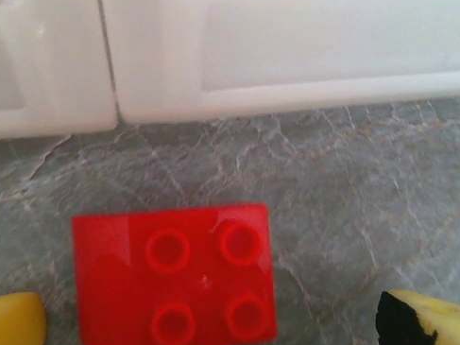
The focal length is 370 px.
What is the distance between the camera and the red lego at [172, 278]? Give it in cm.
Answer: roughly 8.2 cm
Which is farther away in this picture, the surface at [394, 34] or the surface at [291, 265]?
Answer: the surface at [291, 265]
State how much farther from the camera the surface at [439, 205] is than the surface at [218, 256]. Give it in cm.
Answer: roughly 3.4 cm
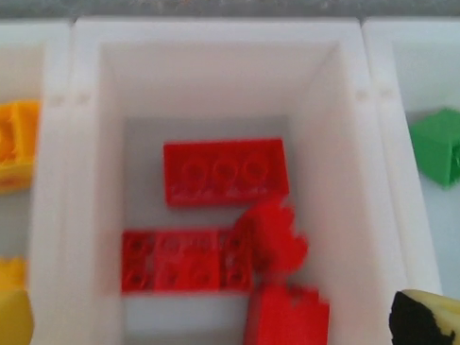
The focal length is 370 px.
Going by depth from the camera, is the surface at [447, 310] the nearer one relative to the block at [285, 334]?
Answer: yes
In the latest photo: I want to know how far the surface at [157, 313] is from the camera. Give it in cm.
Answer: roughly 19.1 cm
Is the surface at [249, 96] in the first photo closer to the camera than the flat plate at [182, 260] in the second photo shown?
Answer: yes
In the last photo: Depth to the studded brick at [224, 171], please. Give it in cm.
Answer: roughly 19.2 cm
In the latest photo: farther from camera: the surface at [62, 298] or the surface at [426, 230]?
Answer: the surface at [426, 230]
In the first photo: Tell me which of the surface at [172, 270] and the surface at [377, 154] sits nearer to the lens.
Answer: the surface at [172, 270]
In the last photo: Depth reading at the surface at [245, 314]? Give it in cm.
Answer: roughly 19.7 cm
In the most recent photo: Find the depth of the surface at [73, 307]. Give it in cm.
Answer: roughly 11.7 cm
